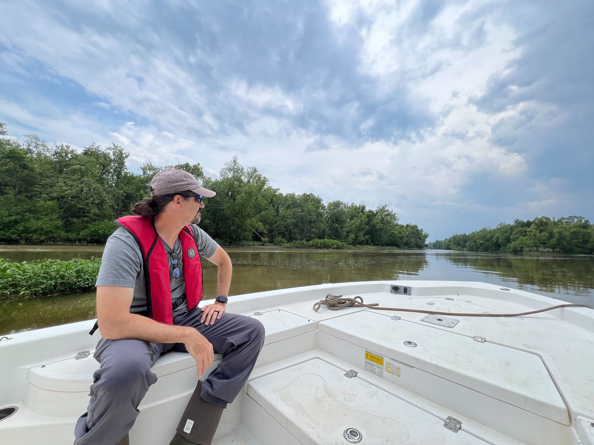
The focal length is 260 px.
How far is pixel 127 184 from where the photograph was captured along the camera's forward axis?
27.5m

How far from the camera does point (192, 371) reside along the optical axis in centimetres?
110

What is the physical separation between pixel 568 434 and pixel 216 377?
1.24 meters

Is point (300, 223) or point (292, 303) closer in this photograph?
point (292, 303)

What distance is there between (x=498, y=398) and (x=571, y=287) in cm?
1262

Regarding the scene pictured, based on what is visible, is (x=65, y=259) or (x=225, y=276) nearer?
(x=225, y=276)

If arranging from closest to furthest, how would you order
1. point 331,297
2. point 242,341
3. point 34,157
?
point 242,341
point 331,297
point 34,157

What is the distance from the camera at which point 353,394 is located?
1.17m

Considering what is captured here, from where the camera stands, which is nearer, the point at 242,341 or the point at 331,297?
the point at 242,341

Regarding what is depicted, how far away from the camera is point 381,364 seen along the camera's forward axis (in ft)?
4.25

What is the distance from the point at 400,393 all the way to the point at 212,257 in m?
1.21

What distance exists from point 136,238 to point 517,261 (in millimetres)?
29831

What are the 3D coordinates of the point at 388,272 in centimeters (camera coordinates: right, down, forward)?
(413, 228, 1159)

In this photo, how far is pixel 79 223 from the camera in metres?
21.6

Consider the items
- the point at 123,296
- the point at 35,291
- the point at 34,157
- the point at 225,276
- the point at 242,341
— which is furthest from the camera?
the point at 34,157

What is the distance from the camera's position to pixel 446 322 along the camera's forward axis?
1.73m

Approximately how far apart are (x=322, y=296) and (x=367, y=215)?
50074 mm

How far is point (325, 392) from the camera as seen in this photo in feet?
3.84

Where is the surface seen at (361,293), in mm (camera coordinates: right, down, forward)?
(657, 733, 2621)

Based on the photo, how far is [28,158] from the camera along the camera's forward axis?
2130 cm

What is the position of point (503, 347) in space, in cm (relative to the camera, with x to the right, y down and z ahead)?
(108, 66, 134)

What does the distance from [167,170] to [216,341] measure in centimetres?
83

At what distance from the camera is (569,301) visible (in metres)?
6.78
